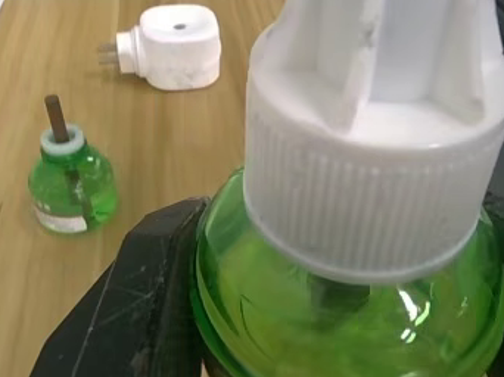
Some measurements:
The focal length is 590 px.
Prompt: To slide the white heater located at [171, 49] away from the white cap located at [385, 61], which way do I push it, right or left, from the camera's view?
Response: Left.

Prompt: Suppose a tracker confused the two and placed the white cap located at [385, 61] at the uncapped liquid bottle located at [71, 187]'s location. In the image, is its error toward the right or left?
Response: Left.

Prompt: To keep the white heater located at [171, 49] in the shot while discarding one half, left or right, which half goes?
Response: Right.

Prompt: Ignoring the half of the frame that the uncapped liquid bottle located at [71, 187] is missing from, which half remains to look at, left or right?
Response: Left.

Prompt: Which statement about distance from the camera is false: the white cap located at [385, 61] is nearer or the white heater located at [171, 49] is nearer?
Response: The white heater is nearer.

